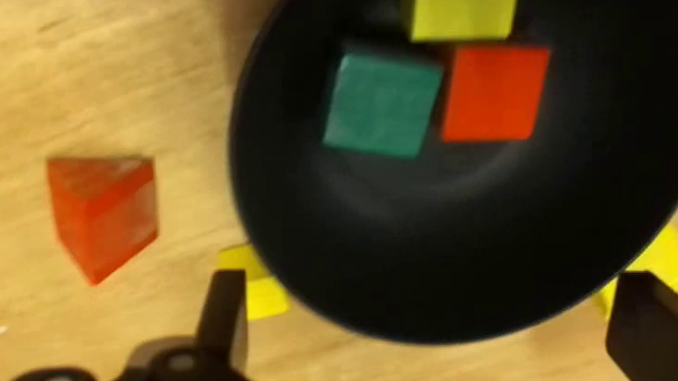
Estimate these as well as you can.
The depth at point <153, 267> is 32 cm.
When point <566, 362> and point <587, 274> are compared by distance to the camera, the closer is point <587, 274>.
In this photo, of point <445, 350> and point <6, 266>, the one closer to the camera is point <6, 266>.
Point <142, 91> has a depth from the camera of 28 cm.
Looking through the camera, point <297, 233> is about 27 cm away.
Between point <153, 267> and point <587, 274>, the distance is 20 cm.
